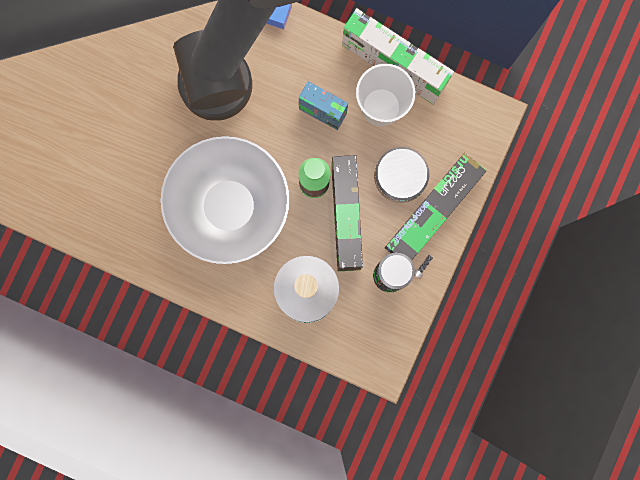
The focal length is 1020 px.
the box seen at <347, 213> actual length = 17 centimetres.
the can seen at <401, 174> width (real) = 8 centimetres.
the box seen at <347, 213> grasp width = 4 centimetres.
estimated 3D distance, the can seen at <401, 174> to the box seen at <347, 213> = 12 centimetres.
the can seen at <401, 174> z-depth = 160 centimetres.
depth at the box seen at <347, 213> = 154 centimetres.
